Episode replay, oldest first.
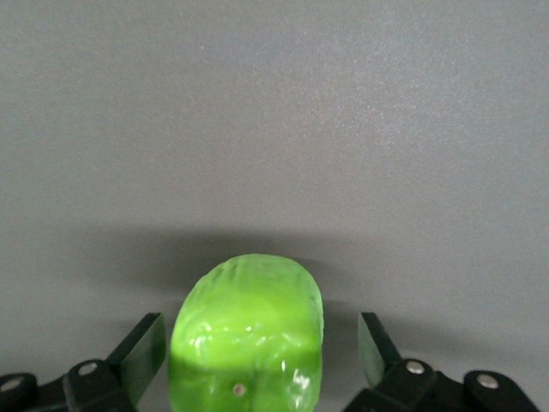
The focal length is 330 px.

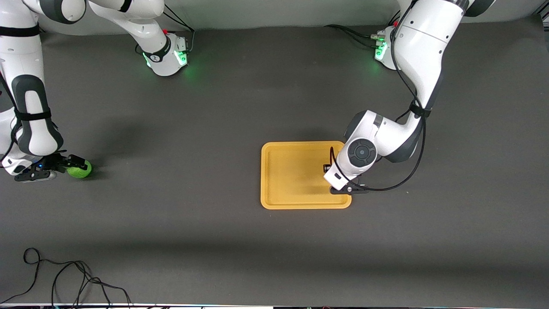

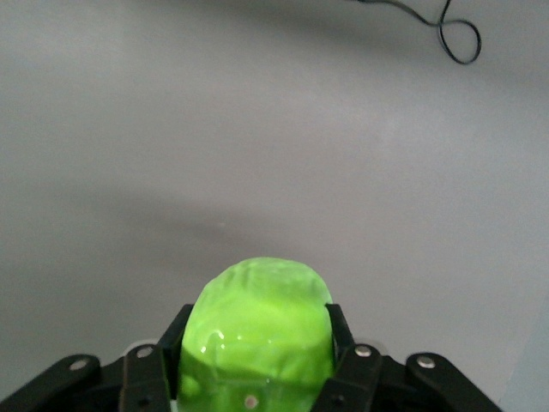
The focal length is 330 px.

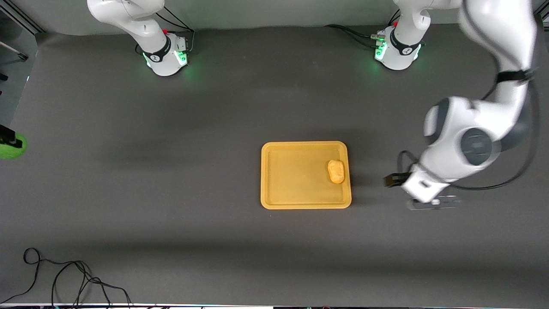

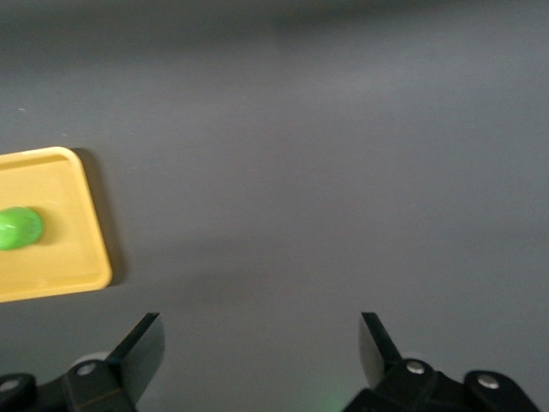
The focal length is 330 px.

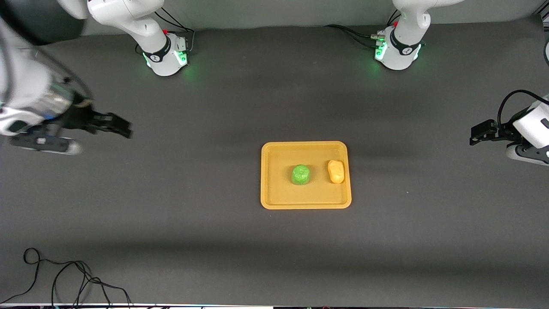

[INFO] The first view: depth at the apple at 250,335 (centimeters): 10.7
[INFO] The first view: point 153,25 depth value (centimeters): 16.5
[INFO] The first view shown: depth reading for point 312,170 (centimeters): 16.7
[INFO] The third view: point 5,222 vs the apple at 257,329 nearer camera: apple at 257,329
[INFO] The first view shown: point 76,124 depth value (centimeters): 17.2
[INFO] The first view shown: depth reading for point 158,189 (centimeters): 17.3
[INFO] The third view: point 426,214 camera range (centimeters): 53.3
